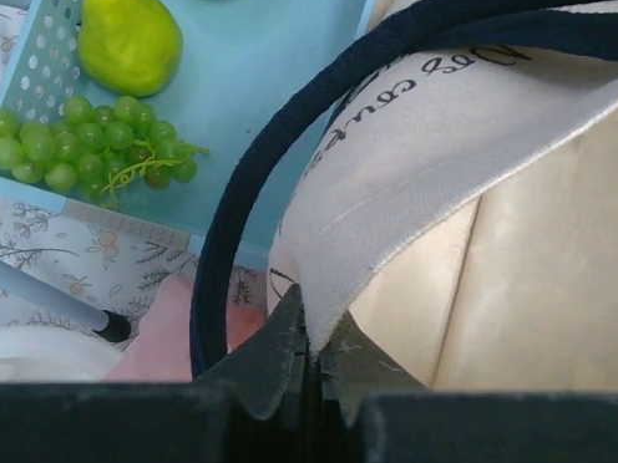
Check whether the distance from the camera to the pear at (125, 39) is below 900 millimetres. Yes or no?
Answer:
Yes
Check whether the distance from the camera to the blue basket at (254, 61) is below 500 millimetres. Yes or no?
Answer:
Yes
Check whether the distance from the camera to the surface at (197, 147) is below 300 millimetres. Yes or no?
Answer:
No
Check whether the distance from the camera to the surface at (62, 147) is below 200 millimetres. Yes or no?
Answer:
No
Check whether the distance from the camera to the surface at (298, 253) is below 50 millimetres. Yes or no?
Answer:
No
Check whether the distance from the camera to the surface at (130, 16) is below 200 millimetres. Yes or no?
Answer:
No
